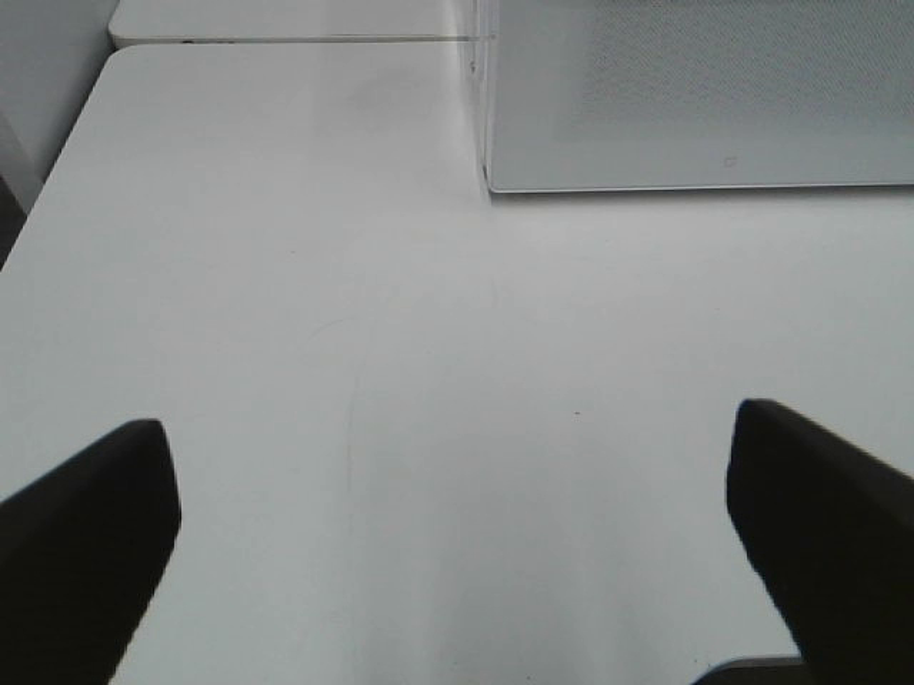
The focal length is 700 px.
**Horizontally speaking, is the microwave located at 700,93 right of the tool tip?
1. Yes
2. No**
1.

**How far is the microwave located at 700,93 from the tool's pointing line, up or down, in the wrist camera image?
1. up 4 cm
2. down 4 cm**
1.

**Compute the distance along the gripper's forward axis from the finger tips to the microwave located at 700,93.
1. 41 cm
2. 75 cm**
1.

